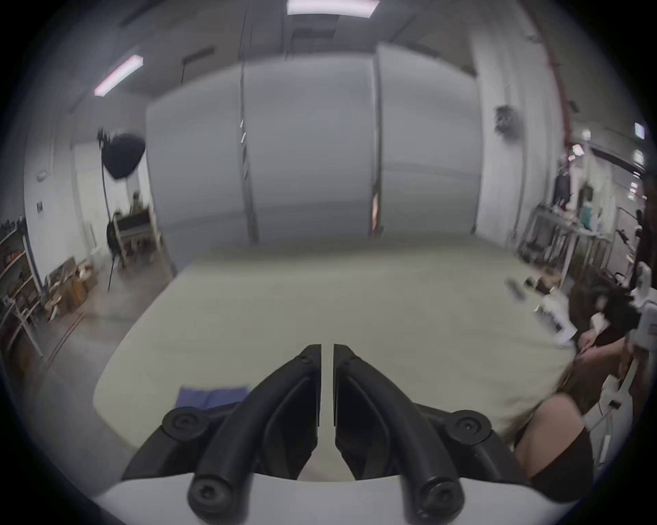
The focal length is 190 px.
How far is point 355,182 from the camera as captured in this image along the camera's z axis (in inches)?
56.53

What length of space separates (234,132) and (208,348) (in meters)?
1.464

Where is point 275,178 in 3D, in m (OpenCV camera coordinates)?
(-0.402, -0.650, 1.358)

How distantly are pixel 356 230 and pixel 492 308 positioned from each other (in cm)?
122.0

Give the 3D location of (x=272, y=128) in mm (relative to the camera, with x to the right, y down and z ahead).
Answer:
(-420, -1003, 1182)

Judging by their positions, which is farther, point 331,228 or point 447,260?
point 331,228

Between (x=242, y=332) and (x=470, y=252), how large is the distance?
120.4cm

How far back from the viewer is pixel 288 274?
2.774 ft

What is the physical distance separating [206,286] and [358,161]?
4.354 ft

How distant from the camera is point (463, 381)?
343 mm

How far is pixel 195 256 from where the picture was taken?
1.535 meters

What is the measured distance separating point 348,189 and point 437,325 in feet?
4.036

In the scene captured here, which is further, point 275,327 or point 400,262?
point 400,262

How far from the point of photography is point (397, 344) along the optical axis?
1.581 ft

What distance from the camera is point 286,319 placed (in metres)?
0.595

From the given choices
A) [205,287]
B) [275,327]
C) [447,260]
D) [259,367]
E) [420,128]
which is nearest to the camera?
[259,367]

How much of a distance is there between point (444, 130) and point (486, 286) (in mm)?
1457

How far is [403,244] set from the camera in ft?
3.559

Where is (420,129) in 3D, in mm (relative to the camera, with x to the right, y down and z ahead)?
(761, -1114, 1251)

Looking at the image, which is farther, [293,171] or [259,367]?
[293,171]

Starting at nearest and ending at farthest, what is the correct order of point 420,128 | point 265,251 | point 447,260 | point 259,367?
1. point 259,367
2. point 447,260
3. point 265,251
4. point 420,128

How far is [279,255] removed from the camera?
1.030 metres

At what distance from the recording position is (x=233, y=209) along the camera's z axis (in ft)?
4.626
